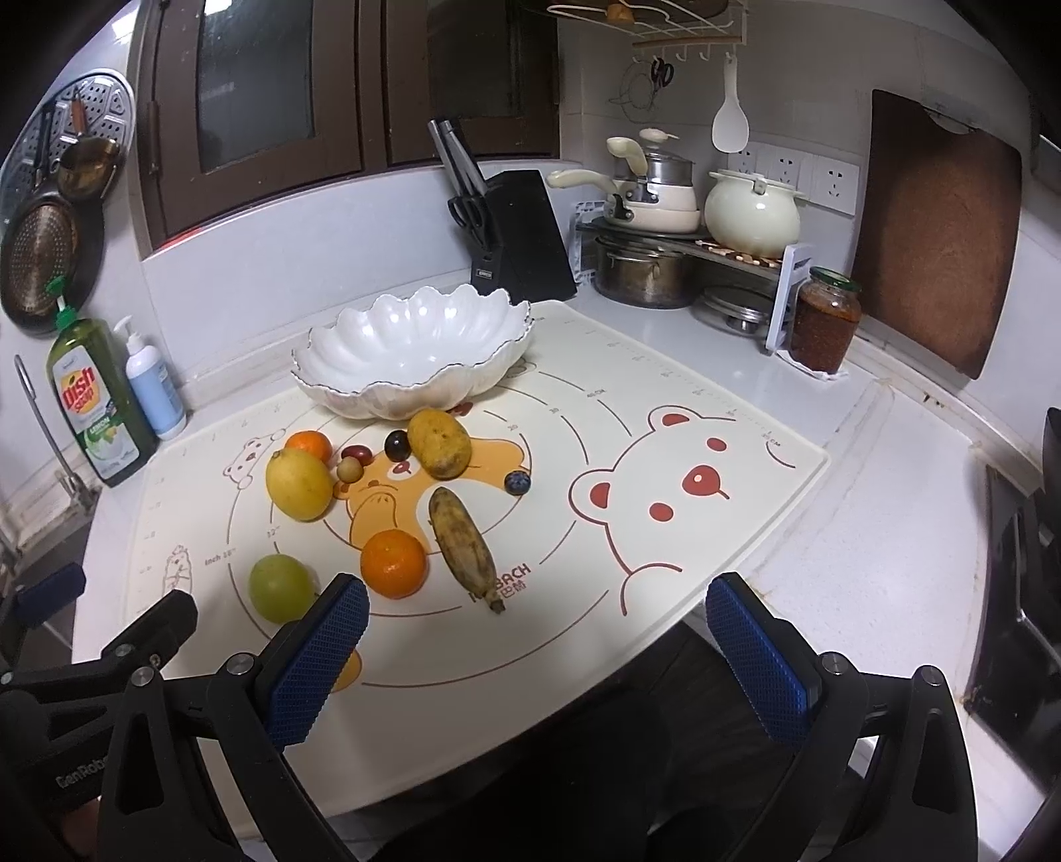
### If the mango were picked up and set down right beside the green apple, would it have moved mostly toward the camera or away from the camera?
toward the camera

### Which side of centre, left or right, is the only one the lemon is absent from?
right

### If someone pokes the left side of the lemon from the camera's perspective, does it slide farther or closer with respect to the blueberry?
closer

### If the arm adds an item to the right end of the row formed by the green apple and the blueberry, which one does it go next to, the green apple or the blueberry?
the blueberry

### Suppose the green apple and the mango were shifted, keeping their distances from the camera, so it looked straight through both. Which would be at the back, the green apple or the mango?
the mango

